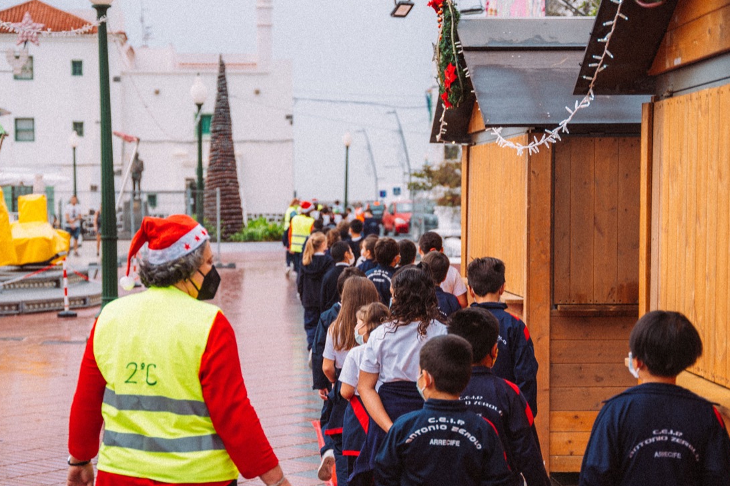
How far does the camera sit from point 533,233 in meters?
7.42

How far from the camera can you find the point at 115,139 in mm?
50382

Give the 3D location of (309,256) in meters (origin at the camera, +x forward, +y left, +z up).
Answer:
(11.78, 0.65, -0.16)

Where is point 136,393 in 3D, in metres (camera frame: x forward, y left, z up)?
(3.67, 0.84, -0.55)

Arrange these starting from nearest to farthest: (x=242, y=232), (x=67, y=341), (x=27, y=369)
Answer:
(x=27, y=369) → (x=67, y=341) → (x=242, y=232)

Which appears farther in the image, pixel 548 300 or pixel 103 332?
pixel 548 300

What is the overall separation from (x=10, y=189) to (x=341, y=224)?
135 ft

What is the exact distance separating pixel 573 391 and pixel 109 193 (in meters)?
5.85

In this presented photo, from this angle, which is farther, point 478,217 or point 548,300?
point 478,217

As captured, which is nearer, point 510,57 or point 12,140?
point 510,57

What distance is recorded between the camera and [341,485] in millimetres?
6541

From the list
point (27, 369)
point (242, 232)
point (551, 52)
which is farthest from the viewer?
point (242, 232)

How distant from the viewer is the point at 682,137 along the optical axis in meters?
5.11

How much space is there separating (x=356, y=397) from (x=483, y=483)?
1.63 metres

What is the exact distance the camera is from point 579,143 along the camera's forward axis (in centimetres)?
749

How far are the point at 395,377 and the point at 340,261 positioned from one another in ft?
16.1

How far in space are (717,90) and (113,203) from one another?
7853mm

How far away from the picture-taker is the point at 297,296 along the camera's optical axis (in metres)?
21.2

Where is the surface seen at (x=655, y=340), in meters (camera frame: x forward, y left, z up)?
(3.74, -1.06, -0.36)

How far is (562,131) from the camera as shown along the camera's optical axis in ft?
24.3

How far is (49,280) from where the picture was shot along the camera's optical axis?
22019 mm

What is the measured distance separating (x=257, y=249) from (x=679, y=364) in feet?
115

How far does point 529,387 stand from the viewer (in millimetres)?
5636
